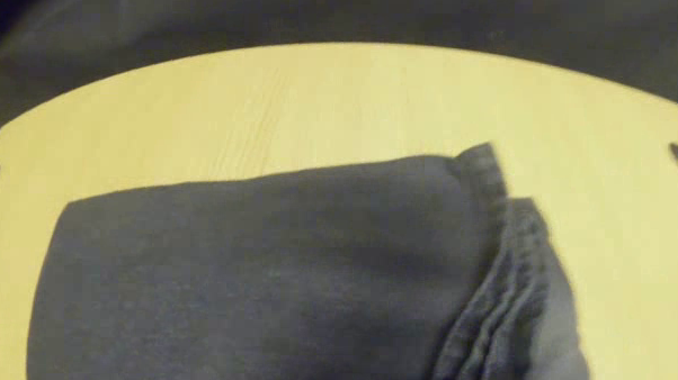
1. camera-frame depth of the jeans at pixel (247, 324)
Roughly 17.1 cm.
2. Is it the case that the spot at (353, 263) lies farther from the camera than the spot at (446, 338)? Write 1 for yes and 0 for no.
1
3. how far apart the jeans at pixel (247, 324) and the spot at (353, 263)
Around 7.0 cm, point to point.
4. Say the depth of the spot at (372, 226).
I'd say 21.7 cm.
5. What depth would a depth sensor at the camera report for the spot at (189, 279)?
Estimated at 19.5 cm.
